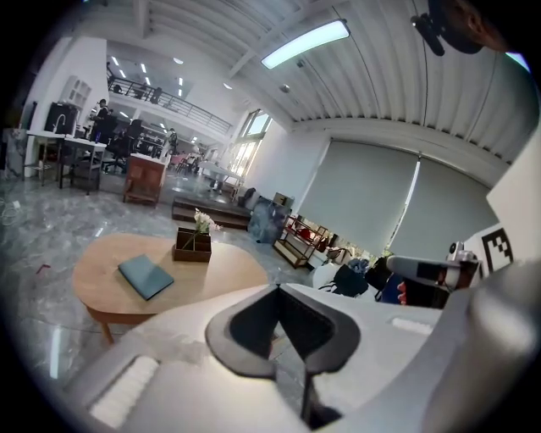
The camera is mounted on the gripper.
Of the two, the spot at pixel column 272, row 209 and the spot at pixel column 300, row 180, the farther is the spot at pixel column 300, row 180.
Of the two, the spot at pixel column 376, row 297 and the spot at pixel column 317, row 219, the farther is the spot at pixel column 317, row 219.
Of the two, the spot at pixel column 311, row 213 and the spot at pixel column 345, row 238, the farther is the spot at pixel column 311, row 213.
The image puts the spot at pixel column 312, row 102 at a depth of 195 cm.
The Euclidean distance from the spot at pixel column 345, row 238 to the spot at pixel column 312, row 102 measures 261 cm.
